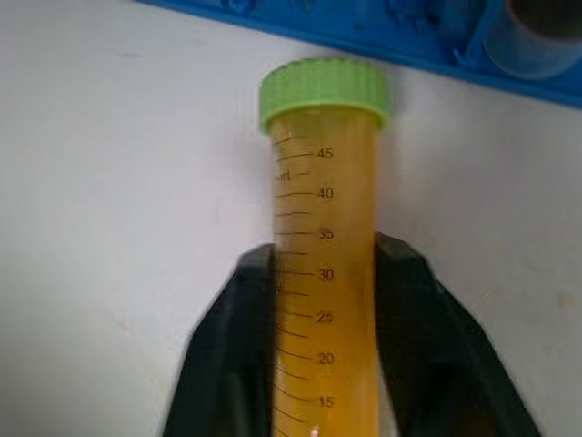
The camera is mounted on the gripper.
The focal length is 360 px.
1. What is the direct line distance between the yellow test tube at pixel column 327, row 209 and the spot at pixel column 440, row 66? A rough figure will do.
63 mm
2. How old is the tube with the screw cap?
I can't tell its age from a photo.
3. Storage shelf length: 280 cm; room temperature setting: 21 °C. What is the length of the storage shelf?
280 cm
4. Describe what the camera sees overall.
A tube with a green screw cap and printed volume markings lies between two dark gripper fingers, and it looks yellow-orange. Behind it is a plain whitish surface. Part of a blue plastic object and a translucent round item with a dark top show along the upper edge.
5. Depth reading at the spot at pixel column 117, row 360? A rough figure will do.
133 mm
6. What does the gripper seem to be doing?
It seems to be grasping or handling a capped tube.
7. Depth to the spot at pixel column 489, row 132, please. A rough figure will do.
112 mm
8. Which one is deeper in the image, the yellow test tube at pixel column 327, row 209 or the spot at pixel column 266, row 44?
The spot at pixel column 266, row 44
